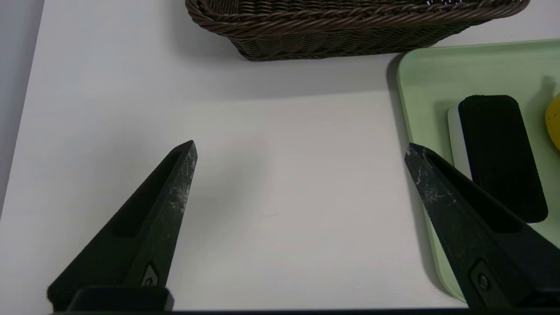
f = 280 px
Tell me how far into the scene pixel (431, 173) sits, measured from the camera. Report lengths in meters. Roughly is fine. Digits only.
0.10
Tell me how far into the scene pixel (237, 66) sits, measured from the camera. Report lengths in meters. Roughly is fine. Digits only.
0.33
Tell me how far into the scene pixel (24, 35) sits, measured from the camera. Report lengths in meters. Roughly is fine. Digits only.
0.34
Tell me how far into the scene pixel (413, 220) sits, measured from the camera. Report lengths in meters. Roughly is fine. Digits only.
0.28
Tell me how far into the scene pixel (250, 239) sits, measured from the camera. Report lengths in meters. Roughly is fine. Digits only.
0.28
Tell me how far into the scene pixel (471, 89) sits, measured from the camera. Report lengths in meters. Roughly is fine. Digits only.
0.32
